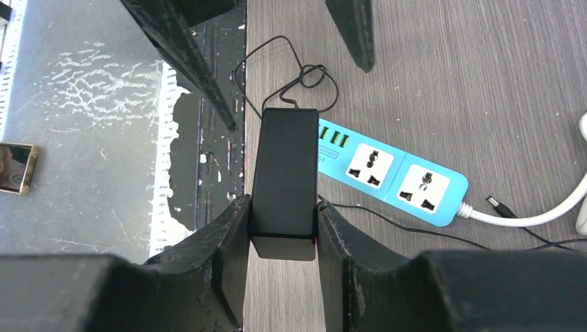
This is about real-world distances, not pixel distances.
Going straight from the point at (x=482, y=146) to the point at (x=226, y=137) covers 27.1 cm.
Going straight from the point at (x=52, y=135) to the point at (x=111, y=312) covers 56.5 cm.
Going straight from the point at (x=214, y=234) to the point at (x=376, y=176) covers 20.1 cm.
